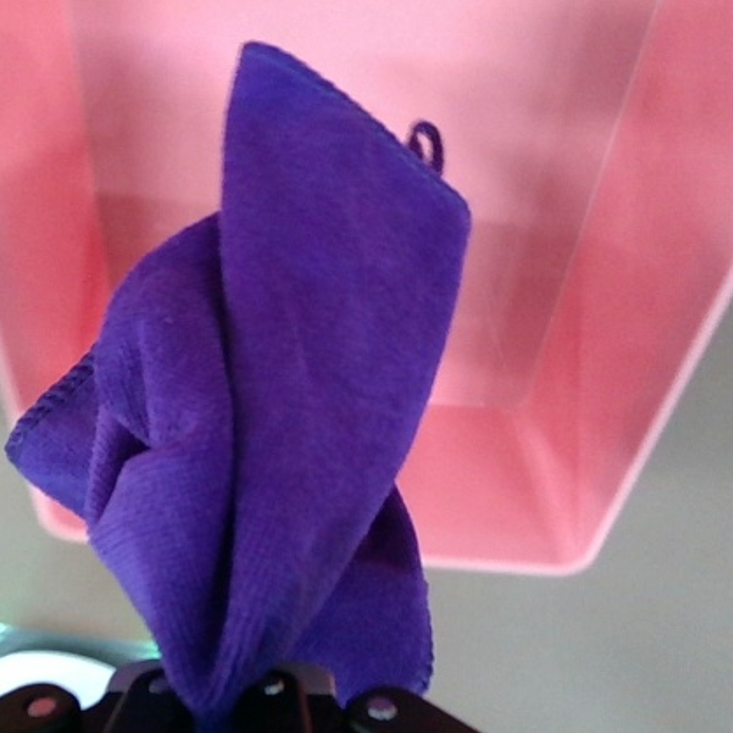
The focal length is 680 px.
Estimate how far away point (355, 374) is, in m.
0.15
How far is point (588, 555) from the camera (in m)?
0.28
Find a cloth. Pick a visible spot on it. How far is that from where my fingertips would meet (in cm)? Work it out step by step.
Where the fingertips would meet: at (236, 633), depth ≈ 16.4 cm
Cloth: at (228, 437), depth ≈ 13.6 cm
Forward = object depth - fingertip depth = 13.6 - 16.4 = -2.8 cm
Right of the fingertips ≈ 0.0 cm
Down from the fingertips ≈ -5.0 cm
Distance = sqrt(forward^2 + right^2 + down^2) = sqrt((-2.8)^2 + 0.0^2 + (-5.0)^2) = 5.7 cm
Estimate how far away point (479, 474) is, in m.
0.34
